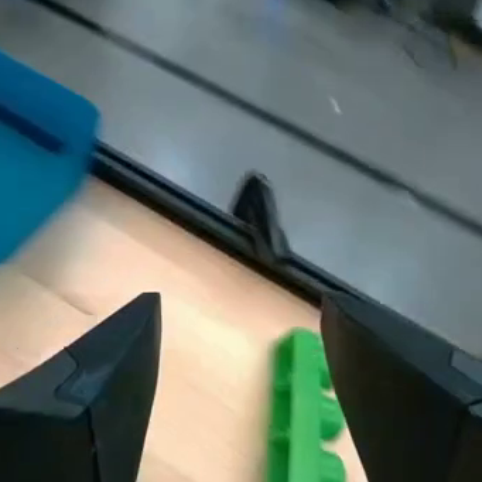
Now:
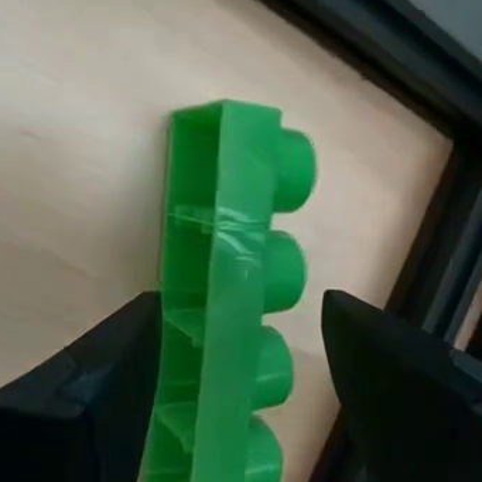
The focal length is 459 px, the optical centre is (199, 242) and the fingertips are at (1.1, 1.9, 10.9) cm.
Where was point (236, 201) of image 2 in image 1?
[303, 369]
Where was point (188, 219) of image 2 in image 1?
[280, 379]
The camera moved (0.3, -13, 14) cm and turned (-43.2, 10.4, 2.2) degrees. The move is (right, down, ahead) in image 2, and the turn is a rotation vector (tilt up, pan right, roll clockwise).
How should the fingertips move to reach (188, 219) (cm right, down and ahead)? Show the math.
Match in image 1: (280, 379)
Lens distortion: small
Without the rotation = (280, 379) rotated by (43.2, -10.4, -2.2) degrees = (193, 10)
Shift in y = 10 - 219 = -209 px
Pixels from centre = 10 - 242 = -232 px
Depth = (focal length × move down - pixels from centre × move ahead) / shift = (459 × (-13) - (-232) × 14) / (-209) = (-5967 - (-3248)) / (-209) = -2719 / (-209) = 13.0 cm
Right of the camera = (x - centre x) × depth / focal length = (188 - 199) × 13.0 / 459 = -0.3 cm
Down from the camera = (y - centre y) × depth / focal length = (219 - 242) × 13.0 / 459 = -0.7 cm
From the fingertips = (right, down, depth) - fingertips = (-0.3, -0.7, 13.0) - (1.1, 1.9, 10.9) = (-1.4, -2.6, 2.1) cm
Between the fingers? no
